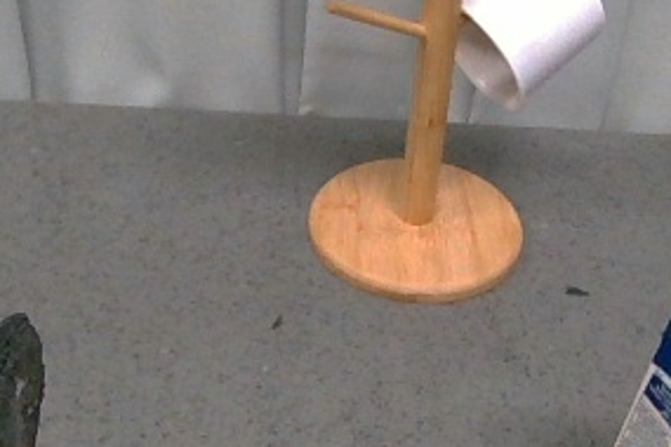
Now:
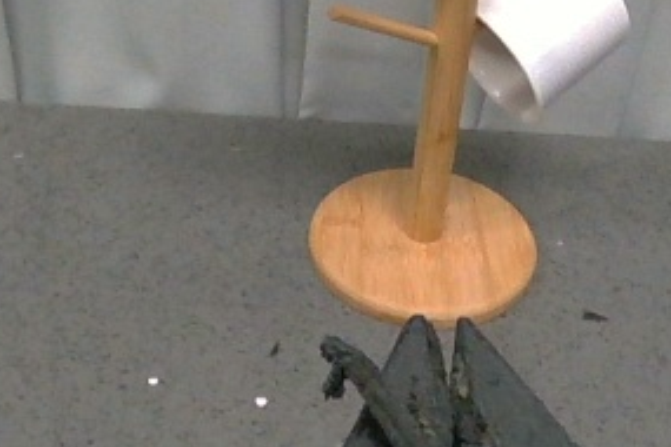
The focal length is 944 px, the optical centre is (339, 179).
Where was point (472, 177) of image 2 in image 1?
[462, 167]
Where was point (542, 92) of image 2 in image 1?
[524, 81]
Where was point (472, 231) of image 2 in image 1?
[461, 215]
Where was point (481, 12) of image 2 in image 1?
[466, 7]
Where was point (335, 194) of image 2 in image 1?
[333, 181]
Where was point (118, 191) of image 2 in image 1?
[129, 181]
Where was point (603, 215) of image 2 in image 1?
[587, 200]
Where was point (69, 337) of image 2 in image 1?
[85, 312]
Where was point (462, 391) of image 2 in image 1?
on the gripper
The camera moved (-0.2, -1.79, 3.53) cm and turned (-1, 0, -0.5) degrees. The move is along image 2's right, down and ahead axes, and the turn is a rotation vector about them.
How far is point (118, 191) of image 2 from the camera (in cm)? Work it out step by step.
In image 1: (129, 181)
Lens distortion: small
Corrected for the turn = (129, 181) rotated by (1, 0, 0.5) degrees = (129, 163)
Shift in y = 163 - 191 = -28 px
Pixels from centre = 163 - 179 = -16 px
Depth = (focal length * move down - pixels from centre * move ahead) / shift = (944 * (-1.79) - (-16) * 3.53) / (-28) = (-1689.76 - (-56.48)) / (-28) = -1633.28 / (-28) = 58.3 cm
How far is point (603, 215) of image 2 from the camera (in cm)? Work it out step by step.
In image 1: (587, 200)
Lens distortion: small
Corrected for the turn = (587, 200) rotated by (1, 0, 0.5) degrees = (587, 186)
Shift in y = 186 - 215 = -29 px
Pixels from centre = 186 - 179 = 7 px
Depth = (focal length * move down - pixels from centre * move ahead) / shift = (944 * (-1.79) - 7 * 3.53) / (-29) = (-1689.76 - 24.71) / (-29) = -1714.47 / (-29) = 59.1 cm
